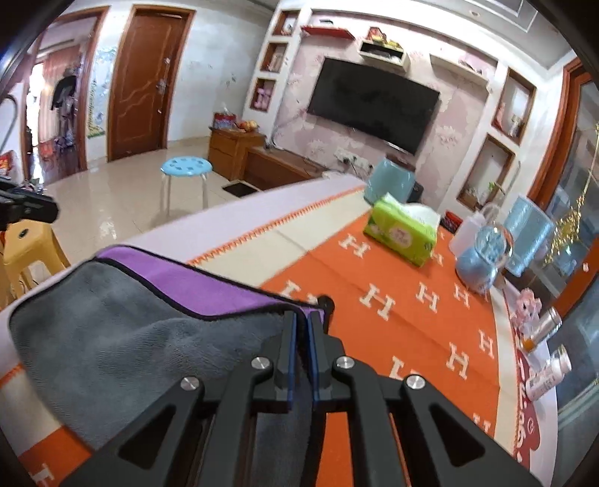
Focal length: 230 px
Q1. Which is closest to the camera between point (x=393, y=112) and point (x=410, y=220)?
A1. point (x=410, y=220)

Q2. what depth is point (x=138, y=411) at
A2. 10.0 cm

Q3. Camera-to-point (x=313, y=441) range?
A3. 11.9 cm

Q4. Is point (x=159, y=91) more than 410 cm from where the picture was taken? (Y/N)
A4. N

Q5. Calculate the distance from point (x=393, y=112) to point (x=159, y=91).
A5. 288.2 cm

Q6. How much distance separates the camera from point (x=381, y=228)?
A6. 39.7 cm

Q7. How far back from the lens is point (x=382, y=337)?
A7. 24.2 cm

